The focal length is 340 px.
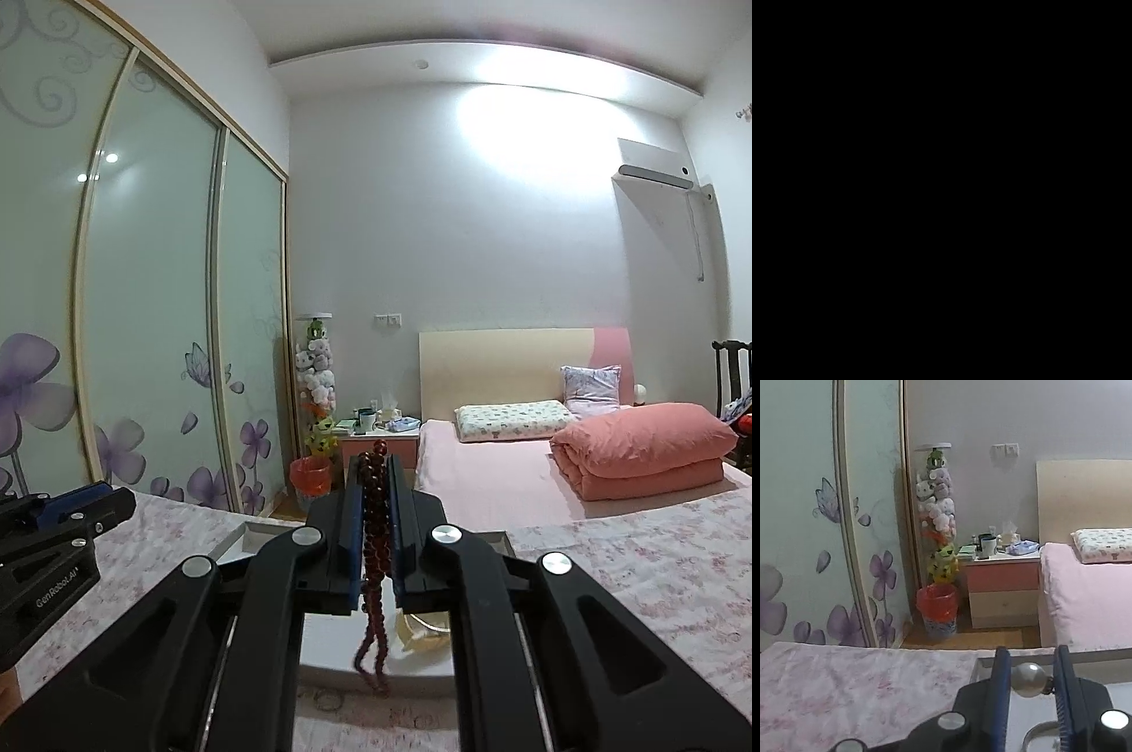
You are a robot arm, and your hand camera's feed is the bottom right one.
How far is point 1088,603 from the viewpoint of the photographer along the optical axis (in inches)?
49.46

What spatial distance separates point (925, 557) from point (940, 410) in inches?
39.96

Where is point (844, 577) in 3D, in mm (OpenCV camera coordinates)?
(-484, 52, 1550)

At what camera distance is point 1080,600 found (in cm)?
130.3

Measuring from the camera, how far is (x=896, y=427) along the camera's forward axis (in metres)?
2.114

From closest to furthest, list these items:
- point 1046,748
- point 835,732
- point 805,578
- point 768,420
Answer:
point 1046,748, point 835,732, point 768,420, point 805,578

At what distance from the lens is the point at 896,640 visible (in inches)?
78.75

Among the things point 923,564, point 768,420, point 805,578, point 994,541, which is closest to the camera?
point 768,420

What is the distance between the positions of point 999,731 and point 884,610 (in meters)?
1.868

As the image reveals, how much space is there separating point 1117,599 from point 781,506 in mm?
1358

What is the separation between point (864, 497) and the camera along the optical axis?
5.629 feet

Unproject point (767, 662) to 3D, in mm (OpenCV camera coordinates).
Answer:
(-312, 153, 495)

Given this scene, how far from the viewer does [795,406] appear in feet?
3.659

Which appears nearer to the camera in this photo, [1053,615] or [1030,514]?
[1053,615]

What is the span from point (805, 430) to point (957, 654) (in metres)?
1.168

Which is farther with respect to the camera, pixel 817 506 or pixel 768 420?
pixel 817 506

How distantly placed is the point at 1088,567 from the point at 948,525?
3.042 ft

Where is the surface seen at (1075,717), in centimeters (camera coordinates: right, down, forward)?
(3.1, 3.9, 7.4)

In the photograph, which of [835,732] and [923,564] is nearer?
[835,732]

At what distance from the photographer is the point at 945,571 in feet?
7.108

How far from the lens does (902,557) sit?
7.302ft

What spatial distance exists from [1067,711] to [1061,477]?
7.082 ft

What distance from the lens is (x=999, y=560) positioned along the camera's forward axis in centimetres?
195.7
